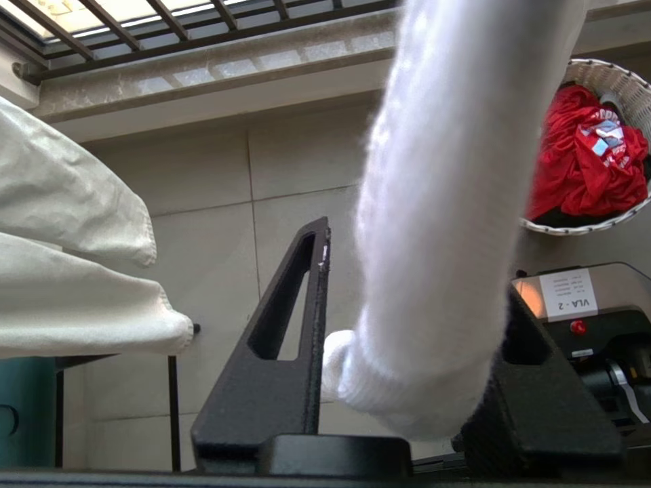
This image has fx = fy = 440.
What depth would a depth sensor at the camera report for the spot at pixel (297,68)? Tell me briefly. About 112.1 cm.
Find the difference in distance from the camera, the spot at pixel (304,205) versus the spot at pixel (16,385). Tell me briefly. Just about 60.8 cm.
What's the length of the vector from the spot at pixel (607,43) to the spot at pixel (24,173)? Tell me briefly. Around 129.2 cm.
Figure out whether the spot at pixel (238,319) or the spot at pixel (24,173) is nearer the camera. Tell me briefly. The spot at pixel (24,173), I think.
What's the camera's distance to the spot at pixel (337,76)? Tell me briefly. Estimated at 118.0 cm.
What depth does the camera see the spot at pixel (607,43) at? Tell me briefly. The spot at pixel (607,43) sits about 108.8 cm away.
